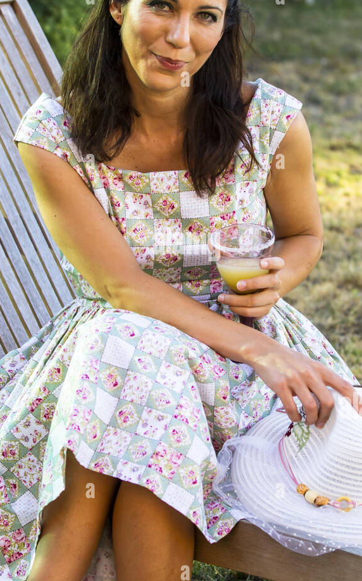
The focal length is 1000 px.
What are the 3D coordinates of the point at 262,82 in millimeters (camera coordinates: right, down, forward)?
(222, -569, 2716)

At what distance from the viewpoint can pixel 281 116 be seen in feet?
8.58

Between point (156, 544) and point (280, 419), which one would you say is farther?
point (280, 419)

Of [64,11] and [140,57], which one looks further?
[64,11]

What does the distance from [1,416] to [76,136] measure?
28.3 inches

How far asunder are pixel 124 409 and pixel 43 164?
0.74m

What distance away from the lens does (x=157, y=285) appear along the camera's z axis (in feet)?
7.76

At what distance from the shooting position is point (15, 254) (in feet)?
10.5

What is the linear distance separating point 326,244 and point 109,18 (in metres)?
2.94

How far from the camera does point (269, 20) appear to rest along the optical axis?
9.53 m

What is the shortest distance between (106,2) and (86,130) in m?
0.36

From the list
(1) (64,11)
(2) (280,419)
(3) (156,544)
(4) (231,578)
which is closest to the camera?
(3) (156,544)

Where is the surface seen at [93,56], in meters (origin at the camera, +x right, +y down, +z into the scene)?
(-0.23, -0.61, 2.59)

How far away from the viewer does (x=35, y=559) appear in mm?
2050

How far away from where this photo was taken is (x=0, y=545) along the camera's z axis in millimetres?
2254

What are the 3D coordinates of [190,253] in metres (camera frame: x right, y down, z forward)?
(0.03, -0.09, 2.54)

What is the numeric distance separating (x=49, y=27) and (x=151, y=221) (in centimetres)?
402

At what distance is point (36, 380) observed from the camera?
2.39 metres

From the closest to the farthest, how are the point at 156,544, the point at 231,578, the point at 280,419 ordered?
the point at 156,544
the point at 280,419
the point at 231,578

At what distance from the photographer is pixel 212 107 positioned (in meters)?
2.56

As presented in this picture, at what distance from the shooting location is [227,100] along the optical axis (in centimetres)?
259

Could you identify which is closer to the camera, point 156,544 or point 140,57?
point 156,544

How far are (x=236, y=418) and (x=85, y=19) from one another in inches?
45.5
